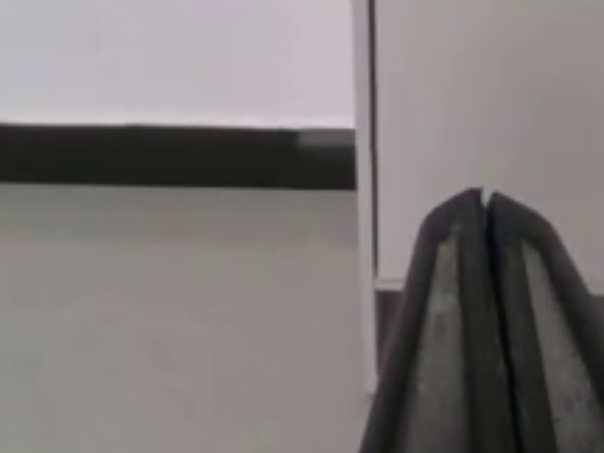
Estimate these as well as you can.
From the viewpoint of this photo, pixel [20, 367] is 85.3 cm away.
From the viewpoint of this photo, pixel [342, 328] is 86.0 cm away.
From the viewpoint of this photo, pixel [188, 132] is 96.1 cm away.
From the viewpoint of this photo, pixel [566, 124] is 59.2 cm away.
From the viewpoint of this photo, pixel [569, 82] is 57.0 cm away.
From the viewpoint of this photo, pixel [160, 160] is 98.6 cm away.
